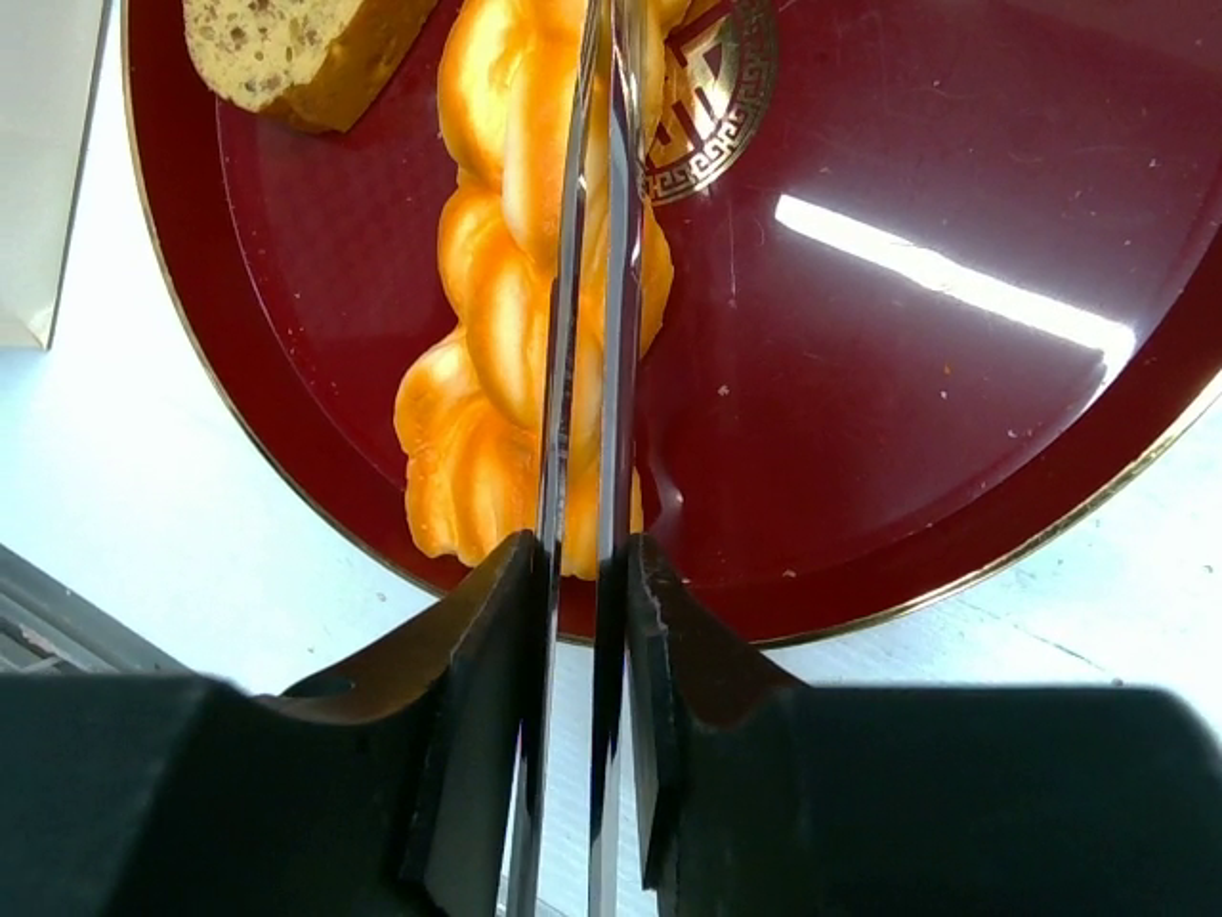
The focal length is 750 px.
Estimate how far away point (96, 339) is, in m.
0.271
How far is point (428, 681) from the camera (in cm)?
7.7
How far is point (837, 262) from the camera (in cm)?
18.8
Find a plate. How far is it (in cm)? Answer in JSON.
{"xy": [940, 214], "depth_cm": 18.0}
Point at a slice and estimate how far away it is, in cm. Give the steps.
Location: (308, 65)
Edges: (195, 65), (398, 65)
Size in pixels = 398 - 195 = 203 px
Real size ≈ 5.6 cm
Distance from the camera = focal length × real size / size in pixels = 750 × 5.6 / 203 = 20.7 cm
